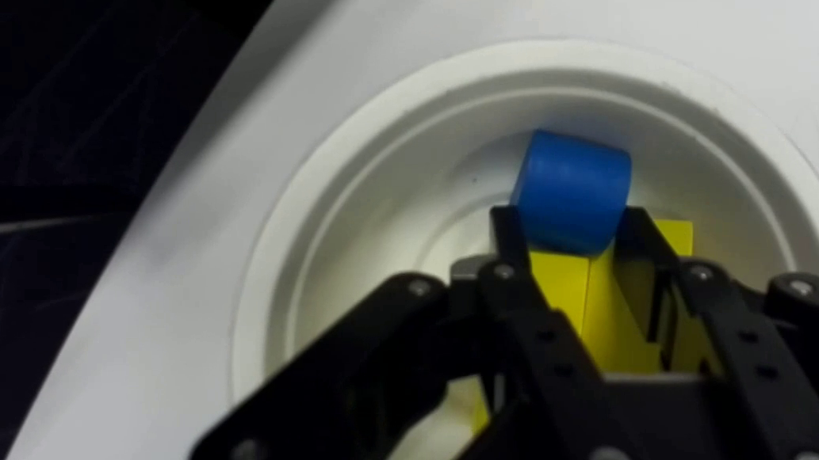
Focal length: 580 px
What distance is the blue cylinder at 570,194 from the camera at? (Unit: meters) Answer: 0.163 meters
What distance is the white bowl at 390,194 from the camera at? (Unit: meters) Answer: 0.165 meters
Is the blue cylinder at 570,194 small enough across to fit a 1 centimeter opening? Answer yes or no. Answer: no
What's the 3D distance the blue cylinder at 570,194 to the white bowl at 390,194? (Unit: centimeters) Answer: 5.1 centimeters
